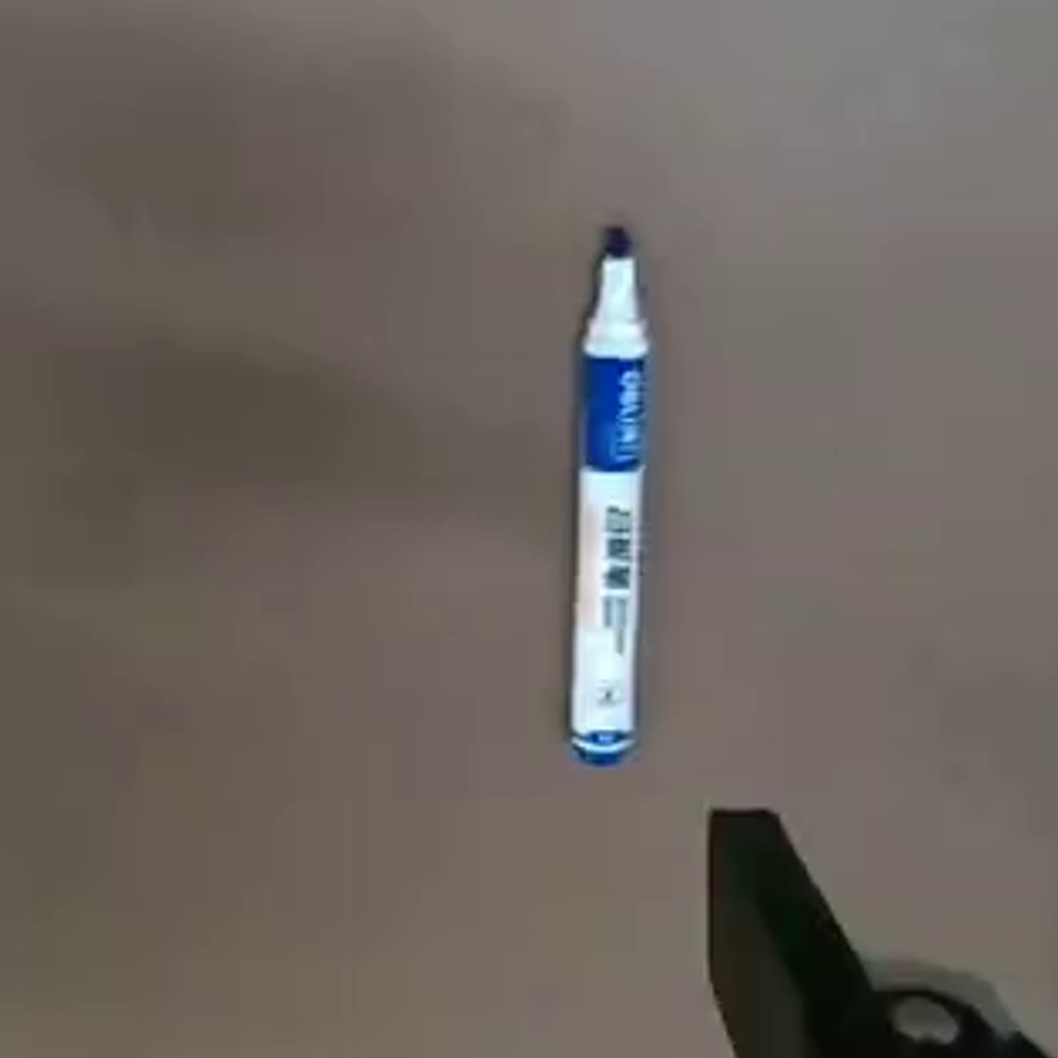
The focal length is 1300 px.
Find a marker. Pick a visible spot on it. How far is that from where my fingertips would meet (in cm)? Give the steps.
Where the fingertips would meet: at (338, 821), depth ≈ 15.6 cm
Marker: at (617, 343), depth ≈ 30.9 cm
Ahead = object depth − fingertip depth = 30.9 − 15.6 = 15.3 cm
Right of the fingertips ≈ 5.8 cm
Down from the fingertips ≈ -6.0 cm
Total distance = √(ahead² + right² + down²) = √(15.3² + 5.8² + (-6.0)²) = 17.4 cm
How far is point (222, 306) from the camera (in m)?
0.321
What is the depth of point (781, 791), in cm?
34.1
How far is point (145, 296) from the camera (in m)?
0.322
